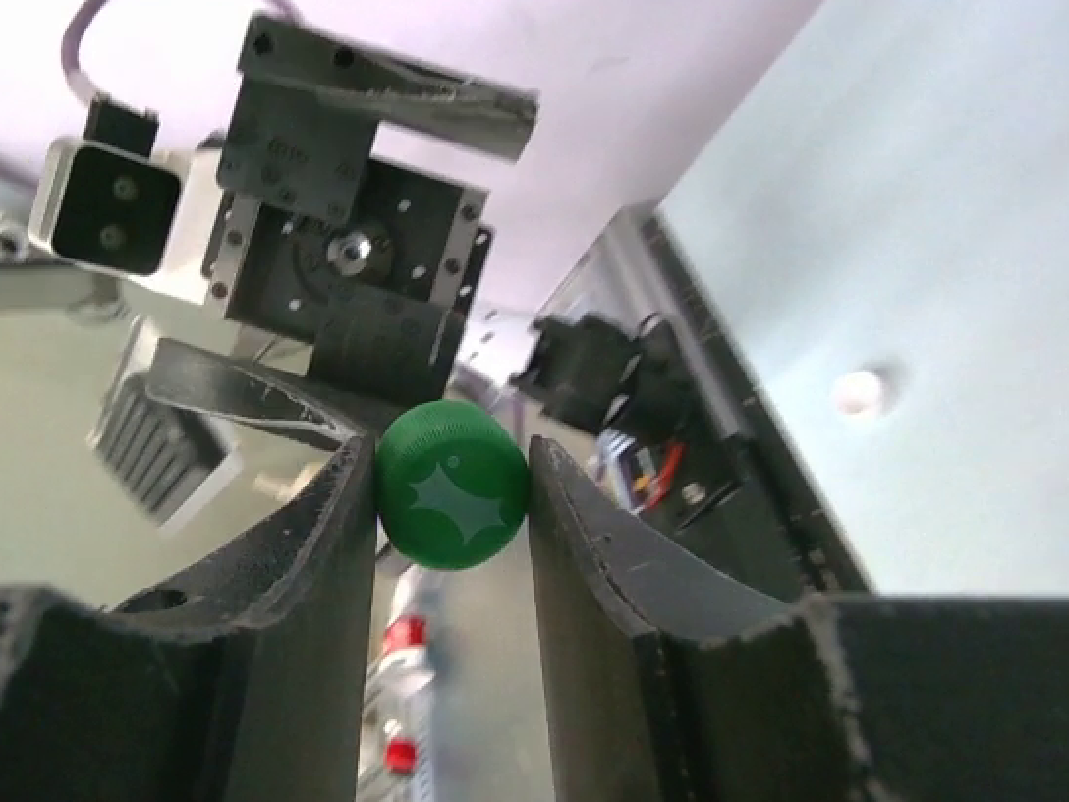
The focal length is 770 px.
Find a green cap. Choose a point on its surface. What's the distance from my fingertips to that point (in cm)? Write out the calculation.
Where the fingertips would meet: pixel (456, 443), depth ≈ 14.9 cm
Green cap: pixel (450, 470), depth ≈ 13.8 cm
Ahead = object depth - fingertip depth = 13.8 - 14.9 = -1.1 cm
Right of the fingertips ≈ -0.1 cm
Down from the fingertips ≈ 0.4 cm
Straight-line distance = sqrt(ahead^2 + right^2 + down^2) = sqrt((-1.1)^2 + (-0.1)^2 + 0.4^2) = 1.2 cm
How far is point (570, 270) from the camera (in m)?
0.929
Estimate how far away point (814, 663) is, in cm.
3.2
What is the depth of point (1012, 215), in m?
0.455
